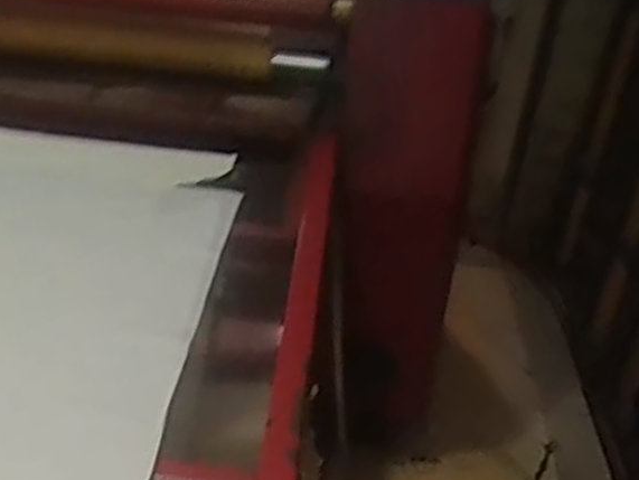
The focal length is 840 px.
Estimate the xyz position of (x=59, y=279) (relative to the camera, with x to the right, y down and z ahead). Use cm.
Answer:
(-34.0, 5.1, 109.1)

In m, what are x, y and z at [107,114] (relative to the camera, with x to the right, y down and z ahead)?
(-0.448, -0.265, 1.766)

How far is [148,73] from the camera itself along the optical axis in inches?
69.06

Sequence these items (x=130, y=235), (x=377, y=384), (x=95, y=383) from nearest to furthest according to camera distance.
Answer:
1. (x=95, y=383)
2. (x=130, y=235)
3. (x=377, y=384)

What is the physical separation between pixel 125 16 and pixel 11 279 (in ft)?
2.83

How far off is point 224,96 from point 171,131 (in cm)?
13.8

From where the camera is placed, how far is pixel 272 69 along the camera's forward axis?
1.70m

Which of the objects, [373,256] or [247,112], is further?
[373,256]

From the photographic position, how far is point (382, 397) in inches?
83.66

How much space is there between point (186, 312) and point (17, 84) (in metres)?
1.00

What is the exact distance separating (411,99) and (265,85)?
295 millimetres

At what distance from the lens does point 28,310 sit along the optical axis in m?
1.03

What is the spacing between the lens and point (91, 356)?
3.169ft

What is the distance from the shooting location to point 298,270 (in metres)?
1.22

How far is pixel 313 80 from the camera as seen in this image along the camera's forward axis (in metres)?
1.64

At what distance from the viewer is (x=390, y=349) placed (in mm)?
2078

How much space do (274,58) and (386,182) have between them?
0.36 meters

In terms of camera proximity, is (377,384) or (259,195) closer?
(259,195)

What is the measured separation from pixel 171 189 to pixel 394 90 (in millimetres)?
559

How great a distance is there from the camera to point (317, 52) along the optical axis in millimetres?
1803

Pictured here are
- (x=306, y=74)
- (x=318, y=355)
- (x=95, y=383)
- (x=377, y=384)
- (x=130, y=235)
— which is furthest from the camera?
(x=377, y=384)

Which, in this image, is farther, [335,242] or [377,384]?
[377,384]

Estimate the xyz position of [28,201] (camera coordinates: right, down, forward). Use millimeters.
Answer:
(-426, -56, 1218)
